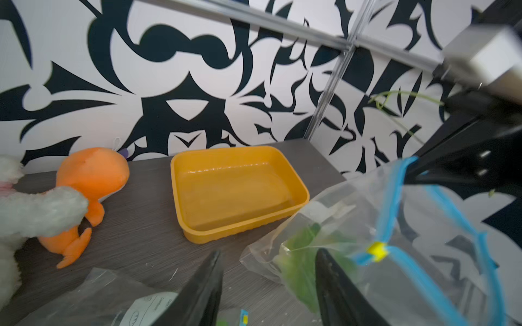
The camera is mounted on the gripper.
required lateral move for the orange plush toy seen at 93,171:
left
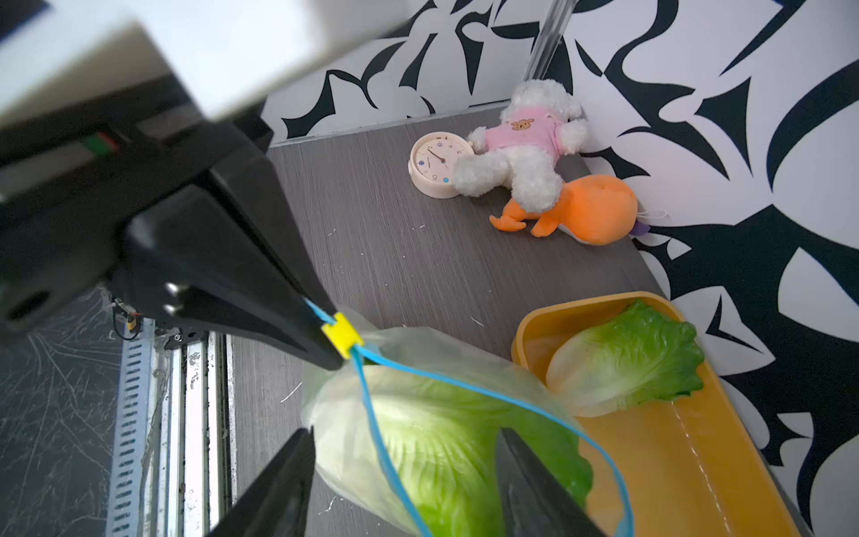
required lateral move for the cabbage seen at 627,362:
right
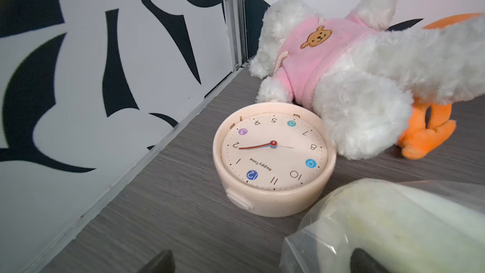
required lateral move for the orange plush toy seen at 419,139:
right
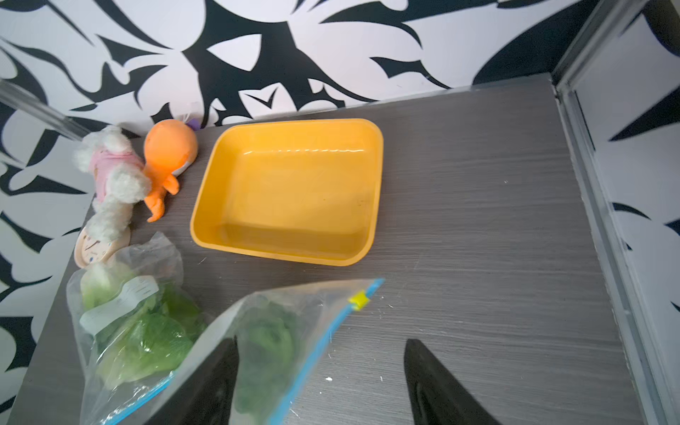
required lateral move for the glossy yellow tray seen at 287,202:
left
